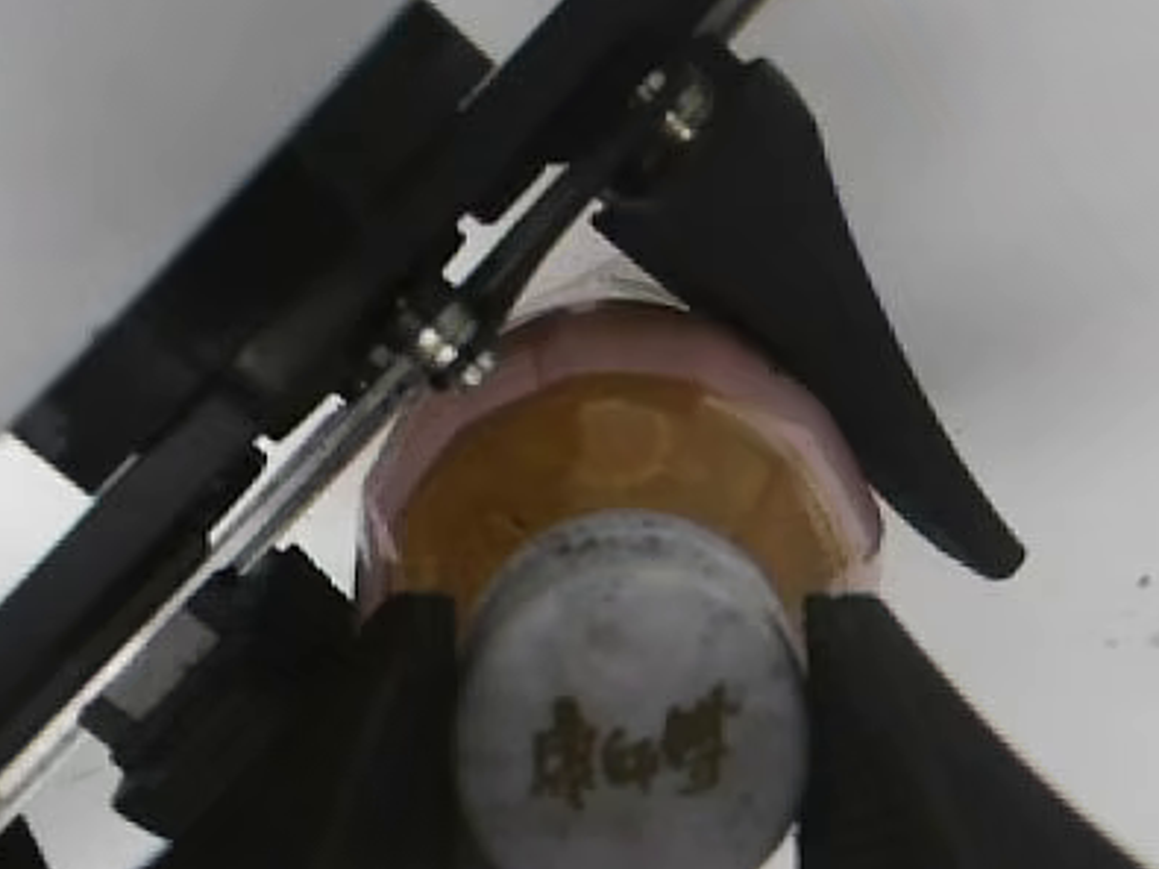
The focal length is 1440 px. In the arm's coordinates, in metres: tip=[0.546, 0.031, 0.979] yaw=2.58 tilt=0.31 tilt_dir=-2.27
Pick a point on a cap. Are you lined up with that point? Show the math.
Cap: pixel (629, 741)
Spot straight below the gripper: (636, 709)
Gap right in the picture ≈ -0.001 m
Gap up in the picture ≈ 0.002 m
Picture right, in the arm's axes = (cos(yaw), sin(yaw)) = (cos(2.58), sin(2.58)) = (-0.846, 0.533)
Picture up, in the arm's axes = (-sin(yaw), cos(yaw)) = (-0.533, -0.846)
Move = gap right · picture right + gap up · picture up = -0.001 · (-0.846, 0.533) + 0.002 · (-0.533, -0.846) = (0.000, -0.002) m
New position = tip + move = (0.546, 0.031) + (0.000, -0.002) = (0.546, 0.029) m
Distance to move = √(0.000² + (-0.002)²) = 0.002 m
Lined up (within 0.02 m)? 0.002 < 0.02, so yes
